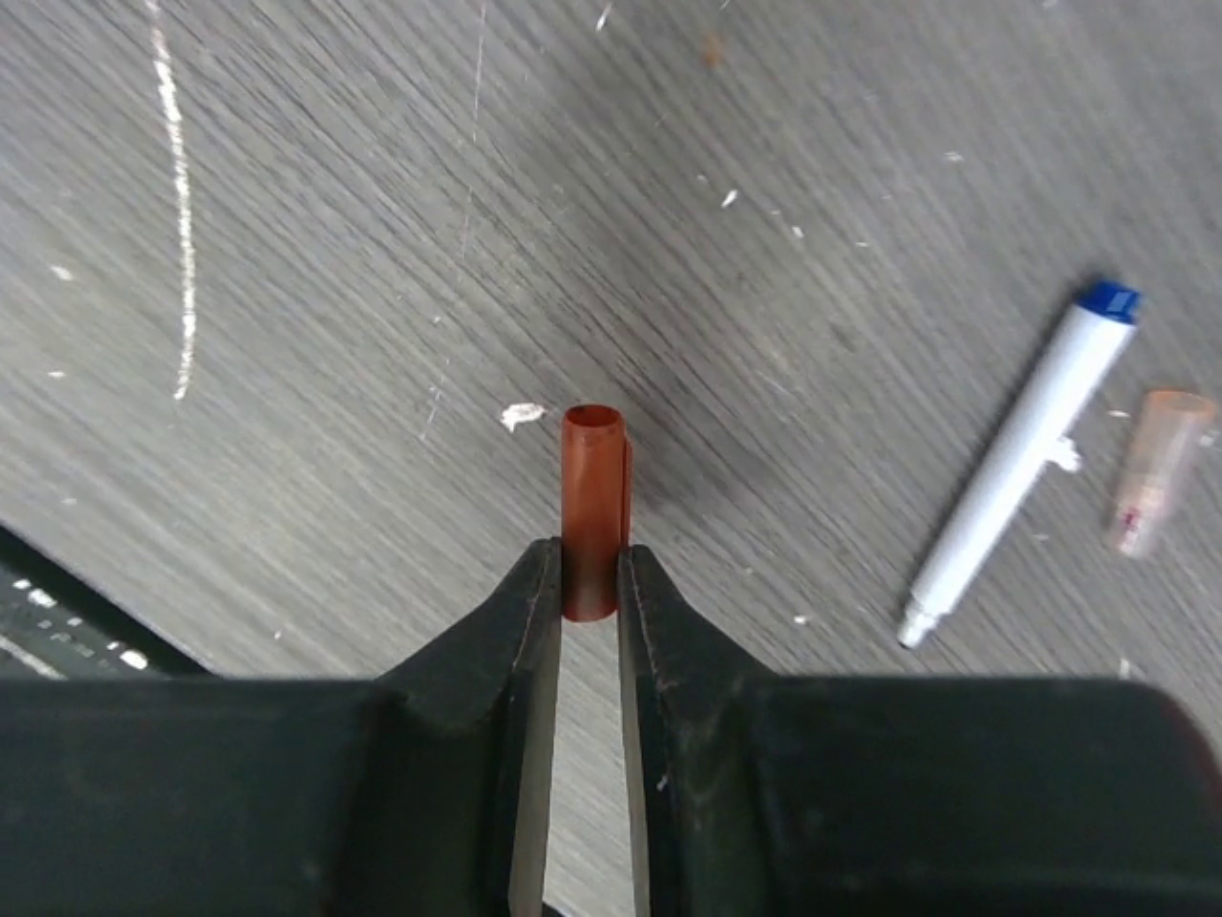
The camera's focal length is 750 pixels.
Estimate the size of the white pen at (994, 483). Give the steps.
Actual span ≈ 8.1 cm
Opposite edges: (899, 631), (1123, 286)
Span in the image = √((1123 - 899)² + (631 - 286)²) = 411 px
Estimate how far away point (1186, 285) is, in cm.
13.0
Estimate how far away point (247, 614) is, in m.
0.185
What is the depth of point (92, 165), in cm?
13.4
